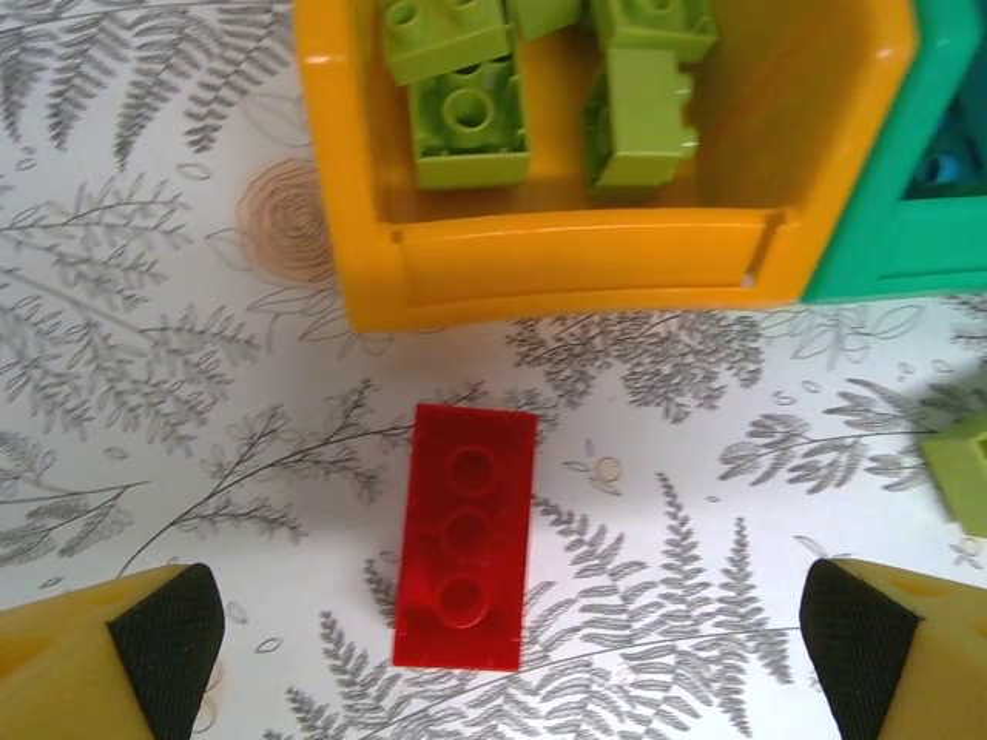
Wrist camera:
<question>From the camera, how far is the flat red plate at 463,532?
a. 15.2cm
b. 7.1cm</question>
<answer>a</answer>
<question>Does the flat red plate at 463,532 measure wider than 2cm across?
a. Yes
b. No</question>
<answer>a</answer>
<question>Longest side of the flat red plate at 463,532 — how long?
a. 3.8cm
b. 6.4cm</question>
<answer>b</answer>
